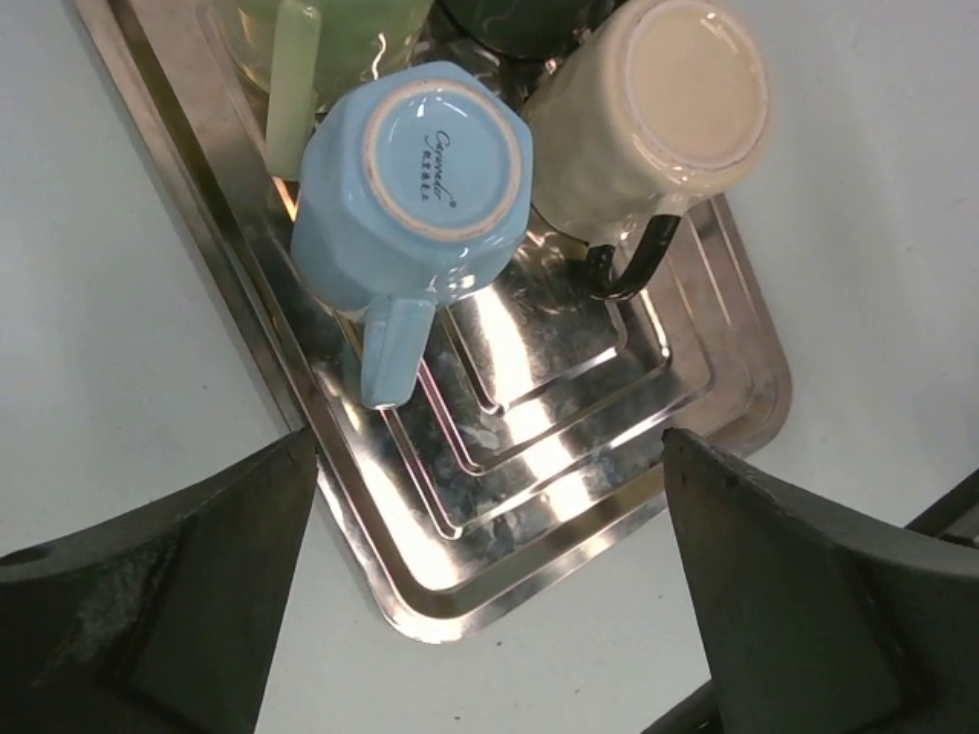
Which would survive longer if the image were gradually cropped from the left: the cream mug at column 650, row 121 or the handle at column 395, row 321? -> The cream mug.
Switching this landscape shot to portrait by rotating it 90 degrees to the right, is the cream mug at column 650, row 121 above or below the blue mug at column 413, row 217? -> Below.
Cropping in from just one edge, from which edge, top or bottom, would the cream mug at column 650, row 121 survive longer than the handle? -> Bottom.
